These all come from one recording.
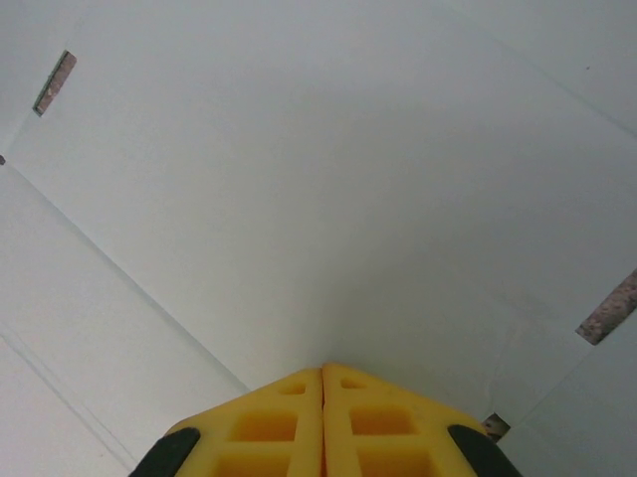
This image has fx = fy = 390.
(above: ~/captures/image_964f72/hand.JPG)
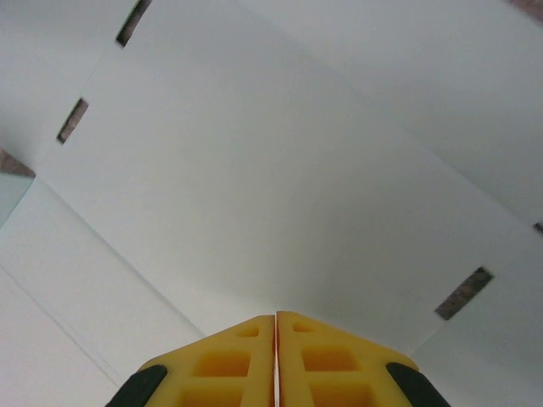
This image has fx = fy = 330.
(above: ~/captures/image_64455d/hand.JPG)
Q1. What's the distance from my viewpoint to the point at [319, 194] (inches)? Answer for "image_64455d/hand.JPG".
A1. Around 4.5 inches.

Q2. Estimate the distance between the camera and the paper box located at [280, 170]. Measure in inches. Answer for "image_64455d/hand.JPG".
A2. Around 4.6 inches.

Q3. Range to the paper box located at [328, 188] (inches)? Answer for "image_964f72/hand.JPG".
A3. Around 3.7 inches.

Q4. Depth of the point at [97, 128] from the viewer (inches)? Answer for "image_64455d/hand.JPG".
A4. Around 5.1 inches.

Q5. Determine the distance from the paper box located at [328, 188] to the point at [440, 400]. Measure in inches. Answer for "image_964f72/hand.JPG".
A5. Around 2.2 inches.

